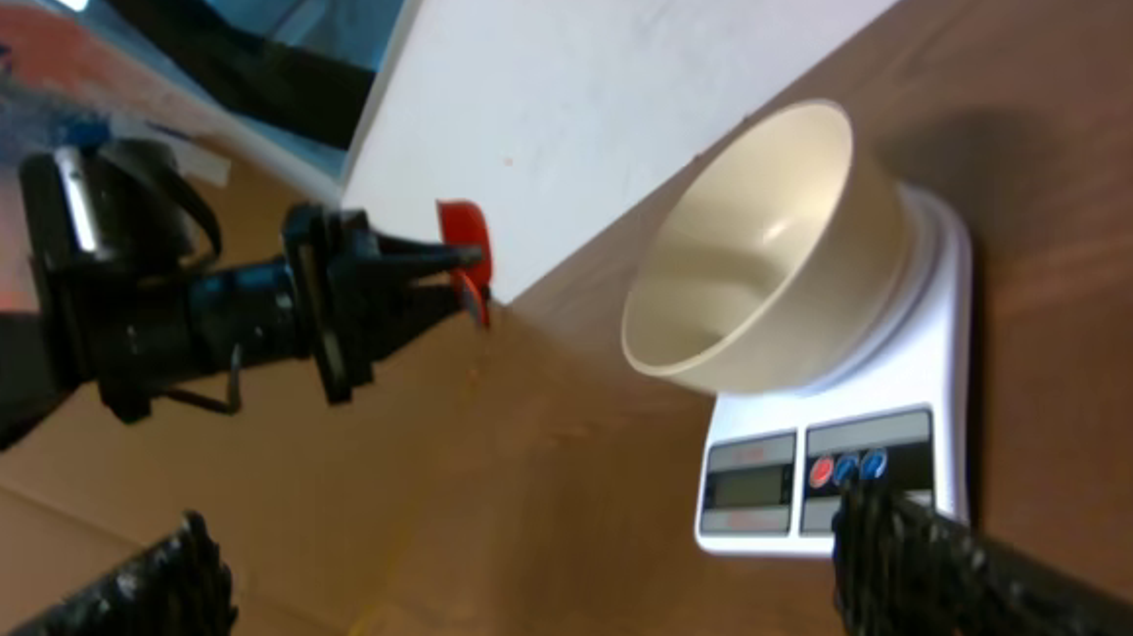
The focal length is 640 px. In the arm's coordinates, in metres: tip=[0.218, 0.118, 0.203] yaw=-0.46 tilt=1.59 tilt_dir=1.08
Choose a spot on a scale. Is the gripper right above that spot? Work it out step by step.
Scale: at (871, 425)
Where the gripper would land: below the picture
Gap right in the picture ~ 0.027 m
Gap up in the picture ~ 0.177 m
Picture right, in the arm's axes = (cos(yaw), sin(yaw)) = (cos(-0.46), sin(-0.46)) = (0.896, -0.444)
Picture up, in the arm's axes = (-sin(yaw), cos(yaw)) = (0.444, 0.896)
Move = gap right * picture right + gap up * picture up = 0.027 * (0.896, -0.444) + 0.177 * (0.444, 0.896) = (0.103, 0.147) m
New position = tip + move = (0.218, 0.118) + (0.103, 0.147) = (0.321, 0.265) m
Distance to move = sqrt(0.103**2 + 0.147**2) = 0.179 m
Lined up (within 0.02 m)? 0.179 >= 0.02, so no
